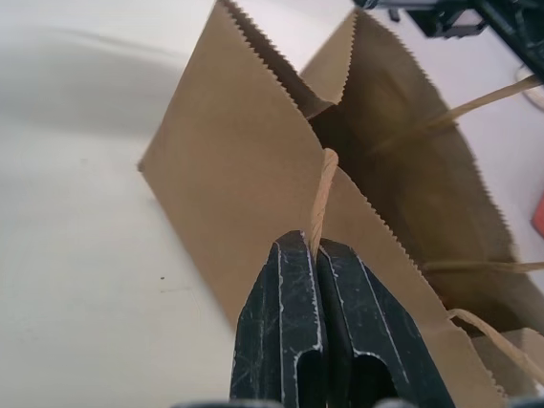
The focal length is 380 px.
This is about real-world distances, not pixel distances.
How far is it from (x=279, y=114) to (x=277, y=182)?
0.070 feet

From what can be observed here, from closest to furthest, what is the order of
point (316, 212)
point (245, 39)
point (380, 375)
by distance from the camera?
point (380, 375), point (316, 212), point (245, 39)

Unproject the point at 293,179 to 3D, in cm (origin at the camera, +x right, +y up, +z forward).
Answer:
(0.6, 0.8, 11.5)

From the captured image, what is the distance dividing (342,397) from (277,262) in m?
0.026

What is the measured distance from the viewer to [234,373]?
0.200ft

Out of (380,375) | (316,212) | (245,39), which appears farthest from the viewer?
(245,39)

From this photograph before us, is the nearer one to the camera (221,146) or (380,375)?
(380,375)

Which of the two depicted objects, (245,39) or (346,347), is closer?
(346,347)

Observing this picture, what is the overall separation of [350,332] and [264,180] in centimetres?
7.2

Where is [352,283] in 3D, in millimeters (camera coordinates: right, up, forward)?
(15, -15, 70)

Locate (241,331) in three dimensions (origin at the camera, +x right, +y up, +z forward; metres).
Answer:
(-0.005, -0.022, 0.066)

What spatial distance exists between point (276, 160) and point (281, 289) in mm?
58

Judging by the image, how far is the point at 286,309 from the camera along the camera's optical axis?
0.063 m

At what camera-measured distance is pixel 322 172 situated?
0.101 metres

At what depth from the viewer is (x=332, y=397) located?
6.2 cm

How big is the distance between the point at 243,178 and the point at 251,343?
0.081 meters

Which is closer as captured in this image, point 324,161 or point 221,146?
point 324,161

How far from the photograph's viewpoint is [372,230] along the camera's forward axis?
4.36 inches

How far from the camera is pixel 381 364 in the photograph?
57 millimetres

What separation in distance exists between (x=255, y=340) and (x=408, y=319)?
0.088ft

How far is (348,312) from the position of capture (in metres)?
0.064

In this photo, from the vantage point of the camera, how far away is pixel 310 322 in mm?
62

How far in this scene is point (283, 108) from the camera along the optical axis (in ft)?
0.369
